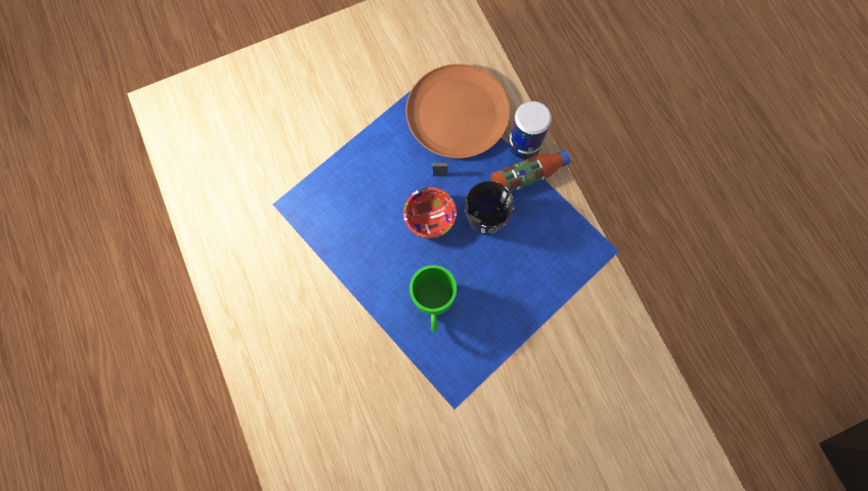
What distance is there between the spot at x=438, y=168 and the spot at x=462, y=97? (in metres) 0.18 m
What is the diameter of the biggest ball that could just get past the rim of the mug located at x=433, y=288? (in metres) 0.07 m
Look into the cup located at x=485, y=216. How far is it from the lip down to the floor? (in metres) 0.09 m
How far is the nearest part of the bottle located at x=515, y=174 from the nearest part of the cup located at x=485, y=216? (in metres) 0.01 m
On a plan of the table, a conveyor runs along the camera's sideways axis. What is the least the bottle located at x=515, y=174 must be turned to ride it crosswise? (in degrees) 71 deg
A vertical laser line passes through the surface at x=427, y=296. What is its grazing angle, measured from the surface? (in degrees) 90 deg
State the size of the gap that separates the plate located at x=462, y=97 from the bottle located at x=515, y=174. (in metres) 0.05 m
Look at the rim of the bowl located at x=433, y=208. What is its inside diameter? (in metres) 0.09 m
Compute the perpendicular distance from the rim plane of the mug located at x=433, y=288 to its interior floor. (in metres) 0.09 m
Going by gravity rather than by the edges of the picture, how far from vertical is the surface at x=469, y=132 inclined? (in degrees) 90 deg
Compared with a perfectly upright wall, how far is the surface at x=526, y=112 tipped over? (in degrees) 89 deg
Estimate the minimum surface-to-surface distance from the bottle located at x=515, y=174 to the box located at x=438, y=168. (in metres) 0.08 m
